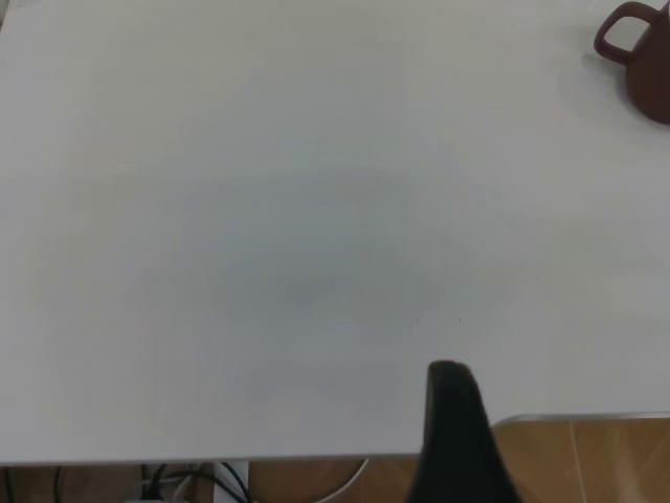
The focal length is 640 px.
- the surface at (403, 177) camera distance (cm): 54.8
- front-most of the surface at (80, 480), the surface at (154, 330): surface at (154, 330)
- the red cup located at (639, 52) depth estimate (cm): 56.2
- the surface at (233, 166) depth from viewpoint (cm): 55.2
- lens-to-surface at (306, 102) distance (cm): 58.2
